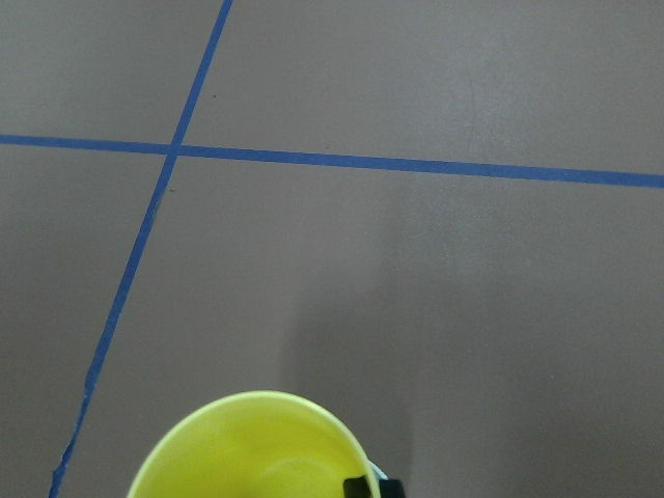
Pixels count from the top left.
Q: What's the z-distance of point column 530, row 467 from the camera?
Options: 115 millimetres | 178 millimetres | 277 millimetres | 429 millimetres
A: 277 millimetres
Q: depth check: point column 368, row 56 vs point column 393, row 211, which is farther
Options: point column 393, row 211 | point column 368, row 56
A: point column 368, row 56
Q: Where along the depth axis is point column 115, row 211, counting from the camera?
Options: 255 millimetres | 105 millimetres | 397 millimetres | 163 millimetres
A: 397 millimetres
